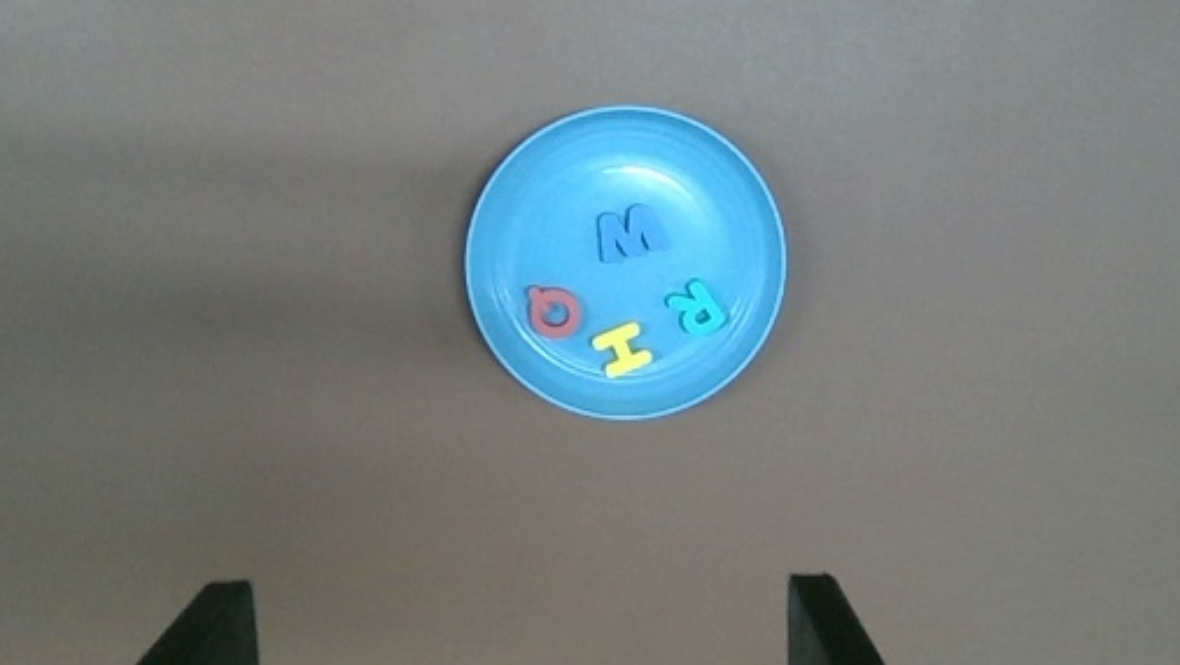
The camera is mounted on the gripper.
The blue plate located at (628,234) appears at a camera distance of 56.9 cm.
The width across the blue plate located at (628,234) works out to 19.5 cm.
